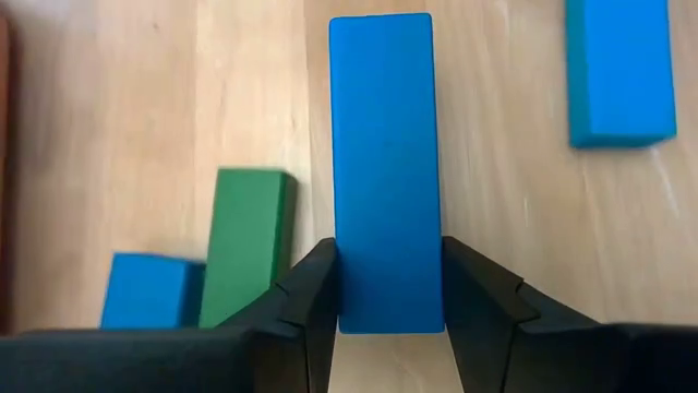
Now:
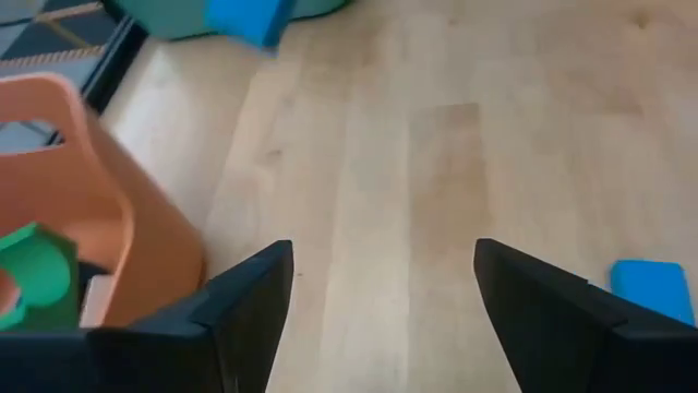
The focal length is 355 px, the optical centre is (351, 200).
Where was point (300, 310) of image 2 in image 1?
[161, 69]
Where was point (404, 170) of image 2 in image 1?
out of view
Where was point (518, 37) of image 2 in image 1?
out of view
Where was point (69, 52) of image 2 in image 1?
out of view
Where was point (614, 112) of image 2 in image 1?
out of view
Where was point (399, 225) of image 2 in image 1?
out of view
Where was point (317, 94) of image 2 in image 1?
out of view
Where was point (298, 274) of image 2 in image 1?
[153, 25]
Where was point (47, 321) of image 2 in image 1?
out of view
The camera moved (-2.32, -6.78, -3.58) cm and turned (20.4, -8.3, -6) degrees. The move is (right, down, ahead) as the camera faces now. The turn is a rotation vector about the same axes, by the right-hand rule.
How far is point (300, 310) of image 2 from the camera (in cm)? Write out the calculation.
In image 1: (161, 69)
Lens distortion: small
With the camera's turn undone = (161, 69) rotated by (-20.4, 8.3, 6) degrees = (240, 190)
Disparity in y = 190 - 310 = -120 px
Pixels from centre = 190 - 200 = -10 px
Depth = (focal length * move down - pixels from centre * move ahead) / disparity = (355 * (-6.78) - (-10) * (-3.58)) / (-120) = (-2406.9 - 35.8) / (-120) = -2442.7 / (-120) = 20.4 cm
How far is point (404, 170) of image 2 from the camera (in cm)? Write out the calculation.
In image 1: out of view, so can't triangulate
Depth ≈ 23.1 cm
